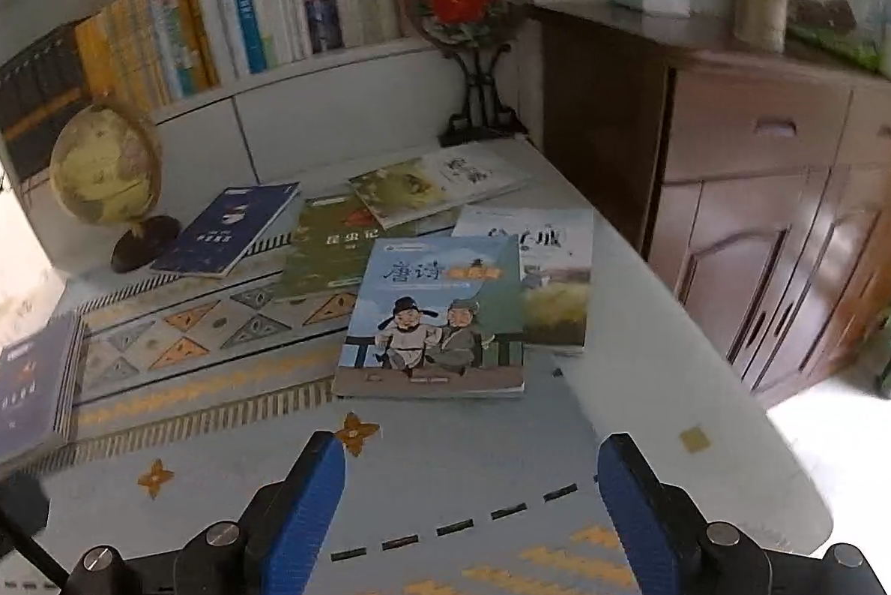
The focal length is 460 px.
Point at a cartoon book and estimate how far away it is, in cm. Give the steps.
Location: (437, 320)
Opposite edges: (351, 317), (522, 317)
Span in pixels = 522 - 351 = 171 px
True span ≈ 16.6 cm
Distance from the camera = focal length * true span / span in pixels = 460 * 16.6 / 171 = 44.7 cm
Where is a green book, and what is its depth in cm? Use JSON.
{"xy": [332, 256], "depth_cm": 53.4}
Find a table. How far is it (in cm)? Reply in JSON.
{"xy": [662, 359], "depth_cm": 39.2}
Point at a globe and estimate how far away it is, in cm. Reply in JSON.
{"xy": [103, 173], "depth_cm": 45.1}
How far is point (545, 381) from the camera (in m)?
0.386
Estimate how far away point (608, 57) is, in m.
0.492
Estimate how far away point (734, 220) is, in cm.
57.1
